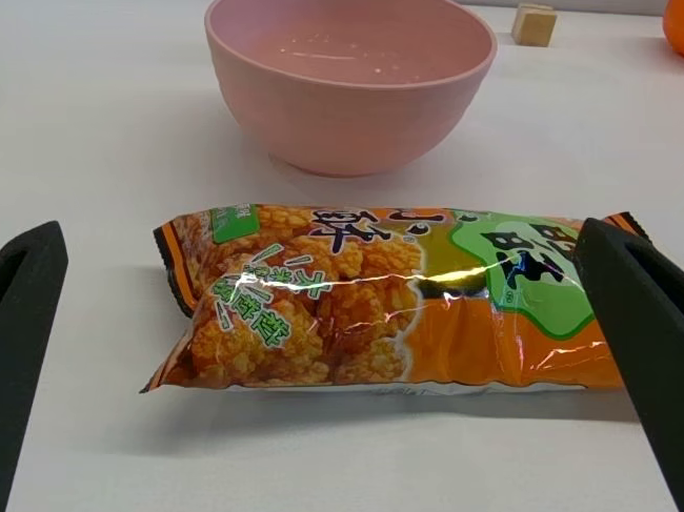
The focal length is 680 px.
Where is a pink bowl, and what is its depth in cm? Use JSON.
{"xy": [349, 57], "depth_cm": 41.8}
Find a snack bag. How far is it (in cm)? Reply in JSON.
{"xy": [340, 299], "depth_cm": 23.3}
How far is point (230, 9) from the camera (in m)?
0.374
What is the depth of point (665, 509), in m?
0.225
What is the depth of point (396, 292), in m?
0.236
